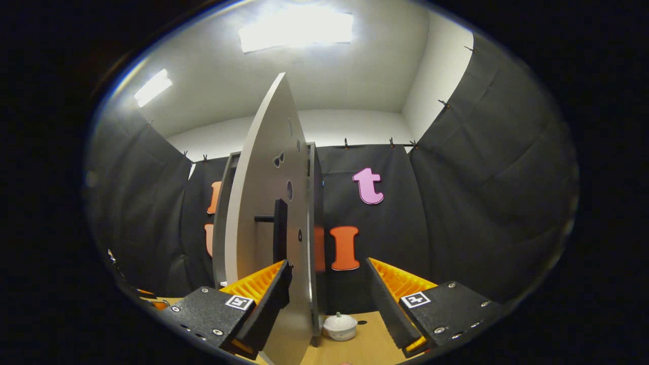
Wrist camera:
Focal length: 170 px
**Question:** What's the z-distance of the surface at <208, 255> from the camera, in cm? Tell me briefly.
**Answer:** The camera is separated from the surface at <208, 255> by 49.1 cm.

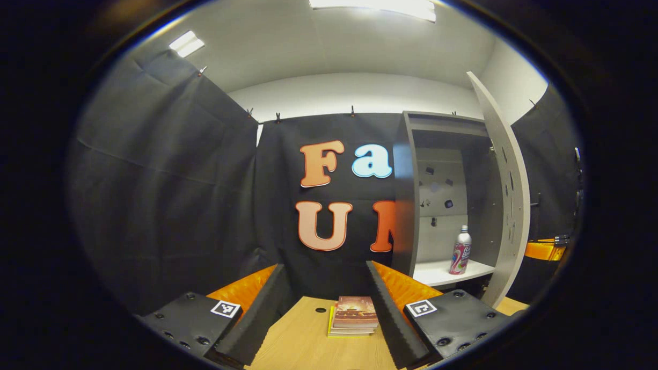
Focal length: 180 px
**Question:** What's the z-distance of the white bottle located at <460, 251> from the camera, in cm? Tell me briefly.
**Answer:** The camera is separated from the white bottle located at <460, 251> by 36.3 cm.

